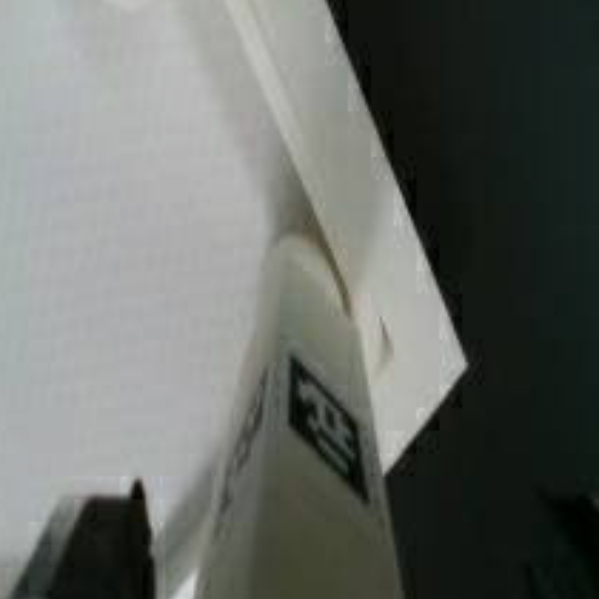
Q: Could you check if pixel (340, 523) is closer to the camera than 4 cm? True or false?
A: False.
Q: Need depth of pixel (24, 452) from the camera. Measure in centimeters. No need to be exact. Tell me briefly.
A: In camera coordinates, pixel (24, 452) has a depth of 19 cm.
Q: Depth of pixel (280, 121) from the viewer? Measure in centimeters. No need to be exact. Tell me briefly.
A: Looking through the camera, pixel (280, 121) is about 15 cm away.
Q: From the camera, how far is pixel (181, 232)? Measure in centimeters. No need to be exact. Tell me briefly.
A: Seen from the camera, pixel (181, 232) lies at a depth of 18 cm.
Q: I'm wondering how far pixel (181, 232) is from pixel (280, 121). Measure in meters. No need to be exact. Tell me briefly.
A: distance from pixel (280, 121) to pixel (181, 232) is roughly 0.05 m
